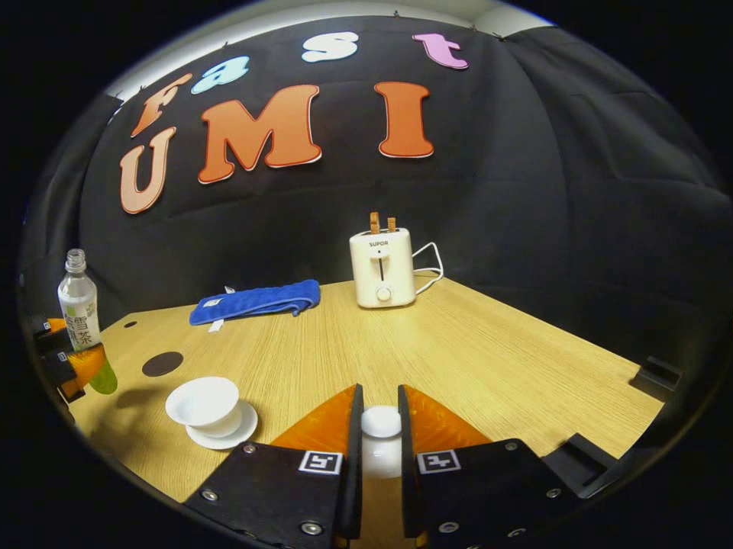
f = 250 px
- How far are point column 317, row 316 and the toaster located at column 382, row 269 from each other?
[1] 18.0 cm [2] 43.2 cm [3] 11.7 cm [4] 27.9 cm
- 1
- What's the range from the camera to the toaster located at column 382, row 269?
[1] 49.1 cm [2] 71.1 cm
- 1
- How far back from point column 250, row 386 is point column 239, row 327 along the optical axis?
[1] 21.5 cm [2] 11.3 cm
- 1
